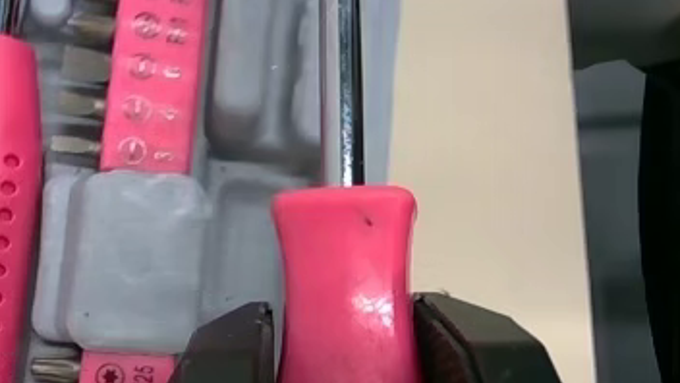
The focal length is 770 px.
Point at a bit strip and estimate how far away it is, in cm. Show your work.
Location: (141, 64)
Endpoints: (113, 45), (204, 55)
Apparent size = √((204 − 113)² + (55 − 45)²) = 92 px
Actual size ≈ 1.6 cm
Depth = focal length × actual size / apparent size = 770 × 1.6 / 92 = 13.4 cm
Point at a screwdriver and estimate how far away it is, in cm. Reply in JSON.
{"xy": [340, 262], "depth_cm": 8.7}
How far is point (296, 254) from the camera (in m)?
0.088
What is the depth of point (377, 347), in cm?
8.5
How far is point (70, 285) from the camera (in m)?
0.128
